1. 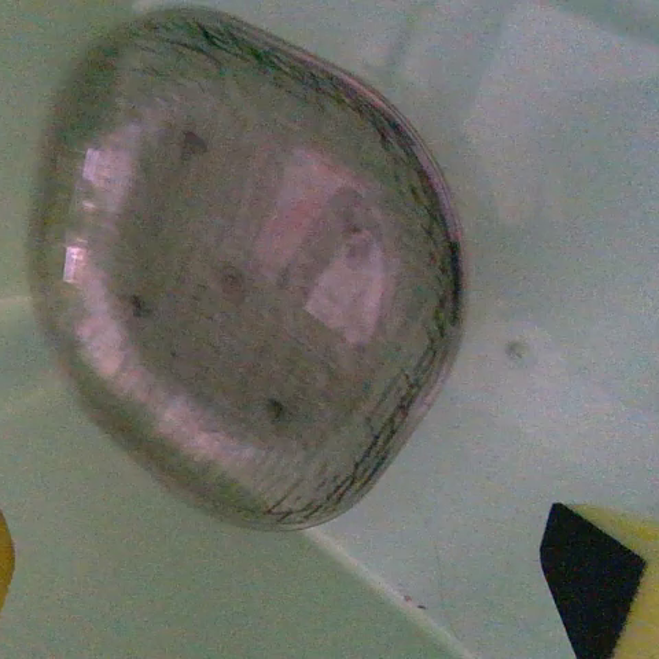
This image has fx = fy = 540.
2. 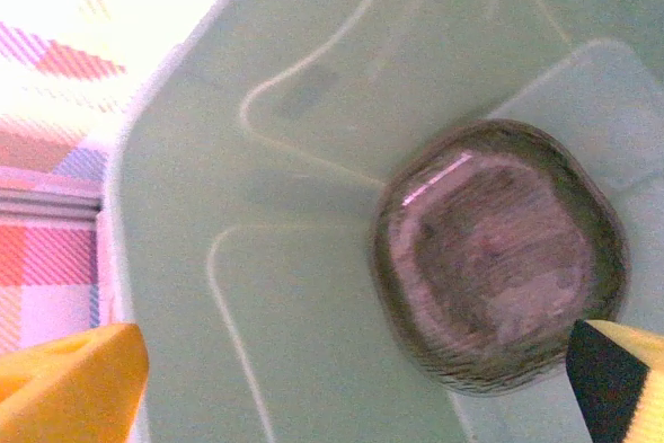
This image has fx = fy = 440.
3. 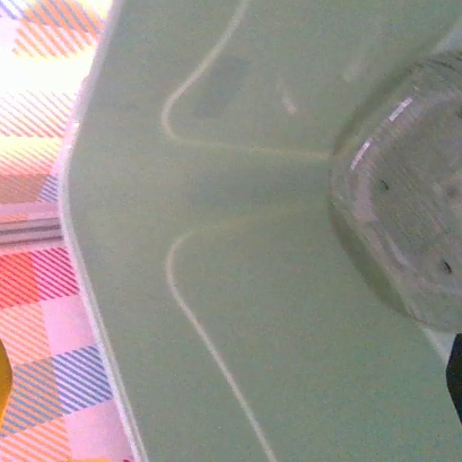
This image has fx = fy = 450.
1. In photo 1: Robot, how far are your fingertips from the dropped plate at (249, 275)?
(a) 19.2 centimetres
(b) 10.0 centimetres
(b) 10.0 centimetres
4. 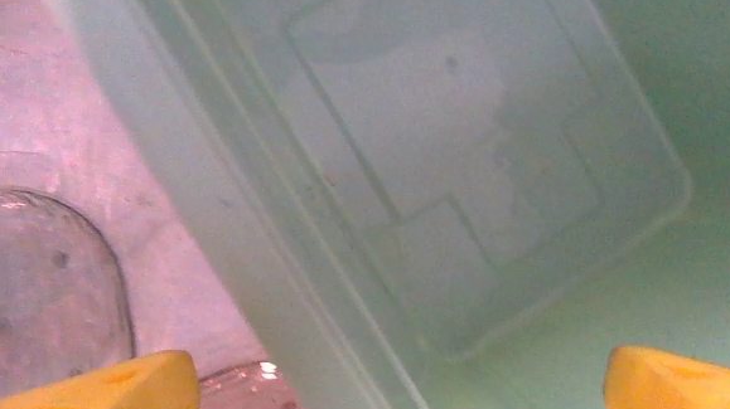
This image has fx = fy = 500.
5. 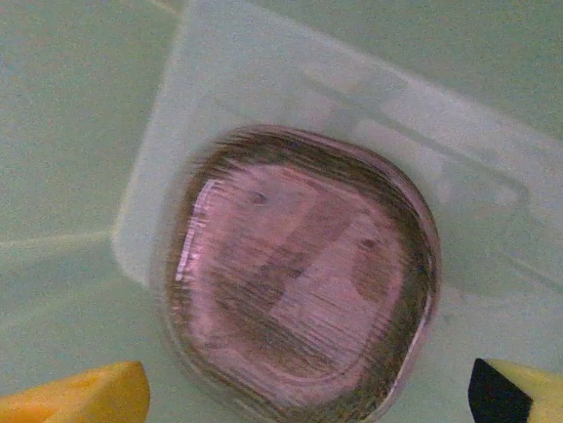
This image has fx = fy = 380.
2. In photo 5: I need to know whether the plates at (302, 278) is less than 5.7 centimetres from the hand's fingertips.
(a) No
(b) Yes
(a) No
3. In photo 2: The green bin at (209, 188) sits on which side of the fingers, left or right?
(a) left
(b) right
(a) left
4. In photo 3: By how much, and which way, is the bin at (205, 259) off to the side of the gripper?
left: 1.1 centimetres
